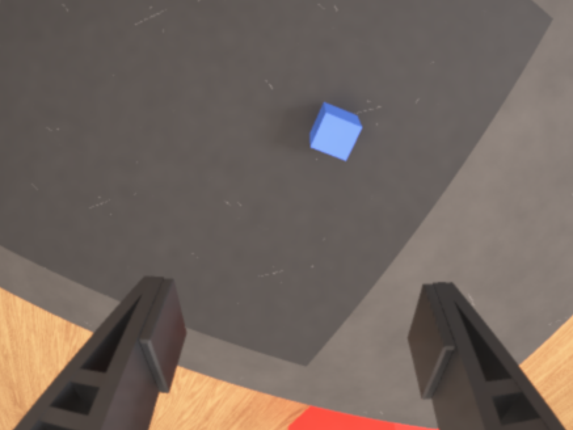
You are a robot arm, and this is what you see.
Question: Need depth of the cube at x=335, y=131 from the camera.
[A] 13.3cm
[B] 26.0cm
Answer: B

Question: how far away is the point at x=230, y=340 from the camera in this shot
[A] 19.5cm
[B] 41.7cm
Answer: B

Question: Would you say the point at x=165, y=241 sits under 60cm away from the camera?
[A] Yes
[B] No
Answer: A

Question: how far away is the point at x=405, y=252 from the camera in this shot
[A] 18.8cm
[B] 34.7cm
[C] 64.0cm
[D] 10.2cm
Answer: B

Question: Estimate how far from the lens the point at x=91, y=205 is.
[A] 33.0cm
[B] 4.4cm
[C] 8.7cm
[D] 16.9cm
Answer: A

Question: Is the point at x=184, y=395 out past 130cm from the camera?
[A] Yes
[B] No
Answer: A

Question: depth of the point at x=546, y=178
[A] 54.5cm
[B] 9.1cm
[C] 16.5cm
[D] 30.0cm
Answer: D

